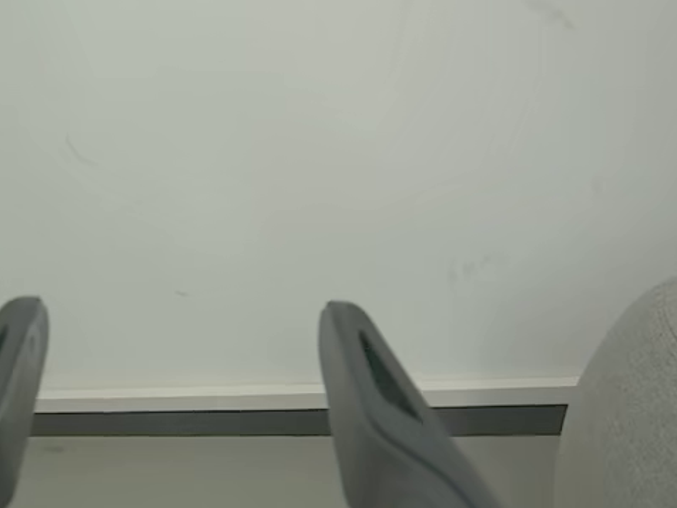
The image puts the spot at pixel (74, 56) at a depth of 58.8 cm.
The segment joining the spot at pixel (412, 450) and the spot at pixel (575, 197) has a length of 59.7 cm.
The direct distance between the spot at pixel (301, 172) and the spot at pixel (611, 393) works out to 32.5 cm.
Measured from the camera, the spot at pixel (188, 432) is 78.8 cm away.
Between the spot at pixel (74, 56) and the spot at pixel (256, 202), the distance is 21.1 cm.
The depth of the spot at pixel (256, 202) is 65.3 cm.
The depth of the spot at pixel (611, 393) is 41.8 cm.
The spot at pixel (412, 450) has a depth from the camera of 8.4 cm.
